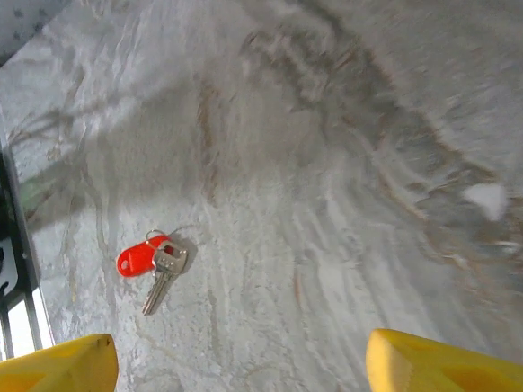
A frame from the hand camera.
Input: Do you know how far the fingertips are from the keys near x=163, y=267? Tell me briefly.
Output: It's 16.5 cm.
